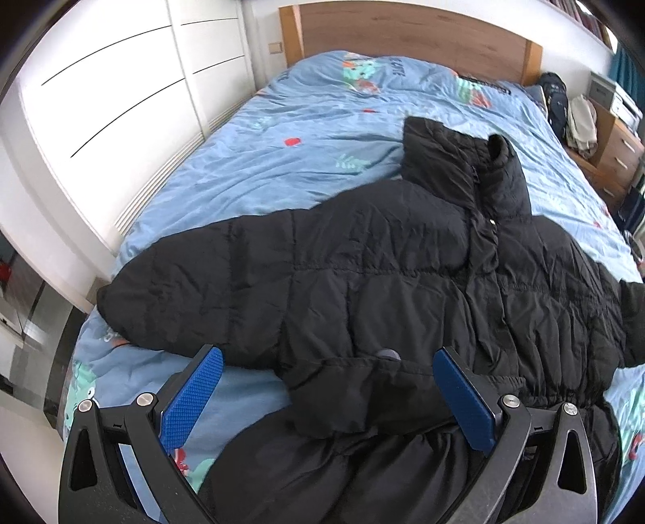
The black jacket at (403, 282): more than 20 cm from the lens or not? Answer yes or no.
yes
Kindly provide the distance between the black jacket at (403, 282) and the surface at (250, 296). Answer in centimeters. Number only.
18.3
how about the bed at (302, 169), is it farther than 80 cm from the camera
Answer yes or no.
no
